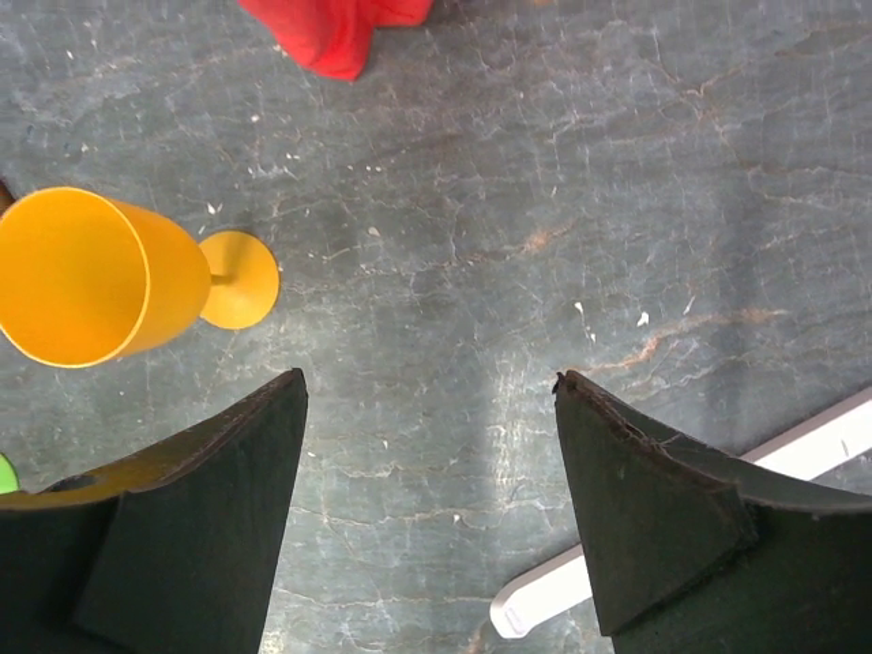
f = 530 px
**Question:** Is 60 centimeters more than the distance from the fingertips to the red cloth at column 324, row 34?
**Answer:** yes

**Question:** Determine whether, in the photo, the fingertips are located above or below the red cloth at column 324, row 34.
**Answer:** The fingertips appear below the red cloth at column 324, row 34 in the photo.

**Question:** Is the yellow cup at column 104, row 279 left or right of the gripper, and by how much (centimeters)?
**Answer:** 19.1 centimeters left.

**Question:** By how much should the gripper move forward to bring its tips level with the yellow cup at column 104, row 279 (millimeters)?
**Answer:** Looks like 135 millimeters.

